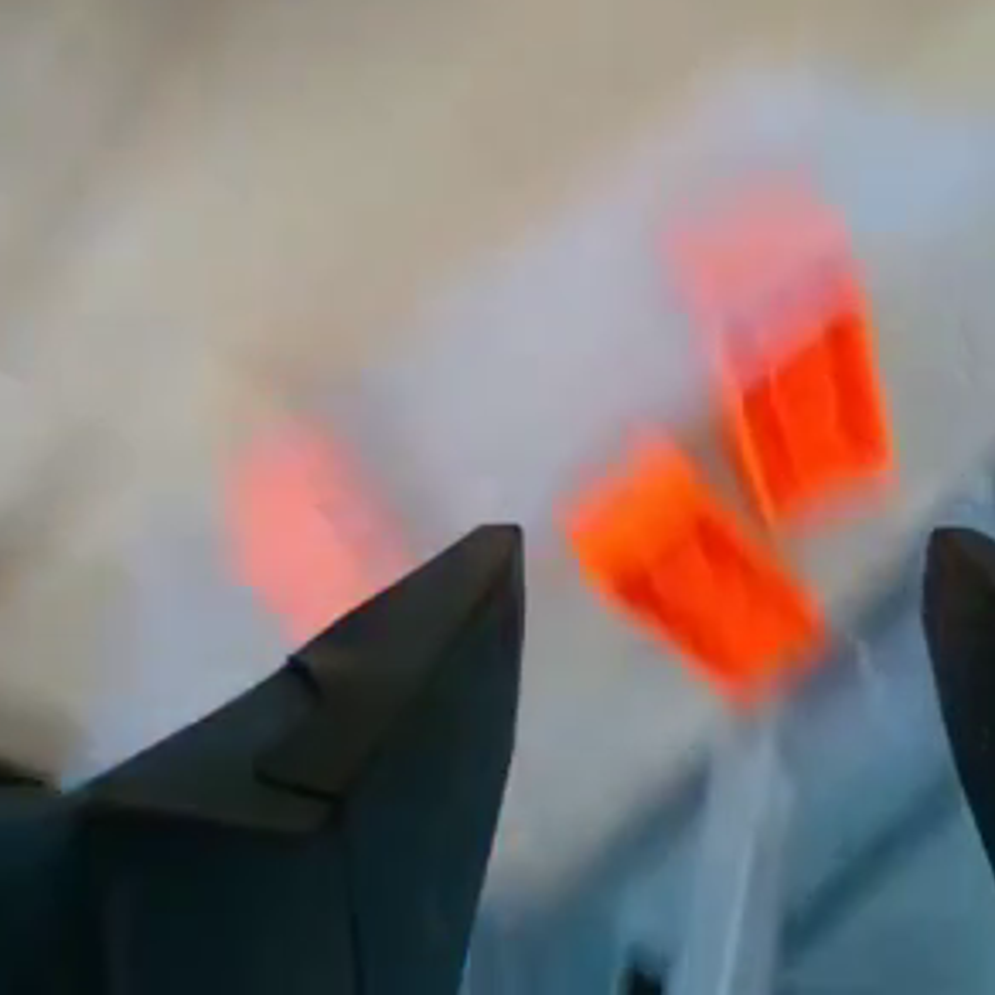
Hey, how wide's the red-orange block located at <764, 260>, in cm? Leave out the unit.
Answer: 3.9
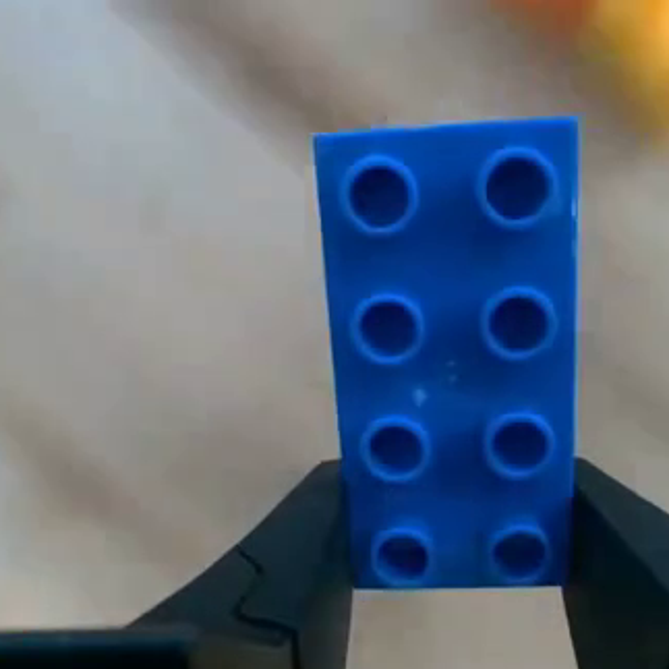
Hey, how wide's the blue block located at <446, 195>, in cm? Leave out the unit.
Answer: 3.1
